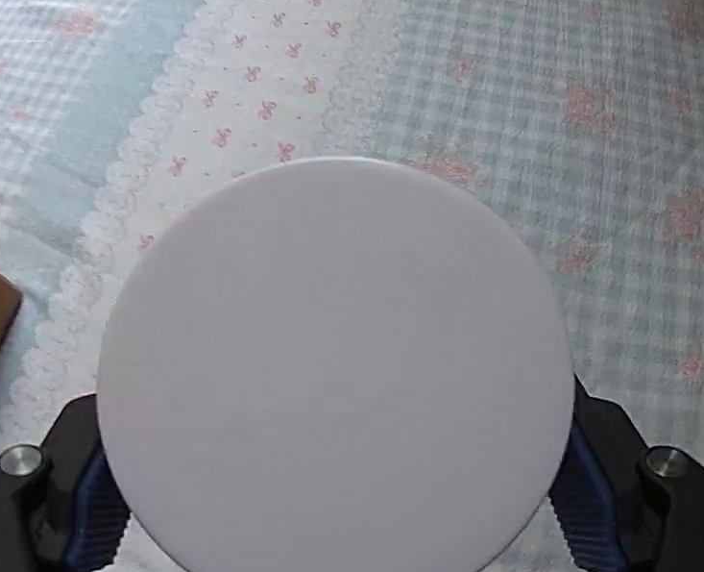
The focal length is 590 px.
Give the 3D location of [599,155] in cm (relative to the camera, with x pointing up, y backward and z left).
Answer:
(8.4, -36.8, -16.8)

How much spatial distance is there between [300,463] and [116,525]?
37 millimetres

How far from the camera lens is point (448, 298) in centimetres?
8.2

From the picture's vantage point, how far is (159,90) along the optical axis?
423mm

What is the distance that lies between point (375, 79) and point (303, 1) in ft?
0.362

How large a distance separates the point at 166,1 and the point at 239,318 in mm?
486

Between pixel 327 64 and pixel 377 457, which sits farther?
pixel 327 64

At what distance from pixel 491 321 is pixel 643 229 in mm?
316

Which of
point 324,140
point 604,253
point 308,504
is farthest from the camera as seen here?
point 324,140

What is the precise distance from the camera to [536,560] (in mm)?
280

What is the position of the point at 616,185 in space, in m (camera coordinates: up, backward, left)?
(0.062, -0.359, -0.175)

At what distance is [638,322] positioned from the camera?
324 mm

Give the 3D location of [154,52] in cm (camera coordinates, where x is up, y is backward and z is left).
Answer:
(18.9, -44.1, 16.5)

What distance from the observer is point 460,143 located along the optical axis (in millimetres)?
381

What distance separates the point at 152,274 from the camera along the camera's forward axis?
0.284 feet

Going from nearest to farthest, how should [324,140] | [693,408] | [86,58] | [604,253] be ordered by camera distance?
[693,408] < [604,253] < [324,140] < [86,58]

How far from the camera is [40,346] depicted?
0.351 m

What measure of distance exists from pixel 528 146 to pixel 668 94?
5.16 inches

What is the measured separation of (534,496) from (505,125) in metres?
0.348

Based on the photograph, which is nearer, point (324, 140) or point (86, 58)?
point (324, 140)

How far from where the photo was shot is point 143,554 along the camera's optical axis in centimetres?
29.8

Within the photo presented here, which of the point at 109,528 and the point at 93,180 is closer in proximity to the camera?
the point at 109,528

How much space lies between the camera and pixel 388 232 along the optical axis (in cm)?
8.6
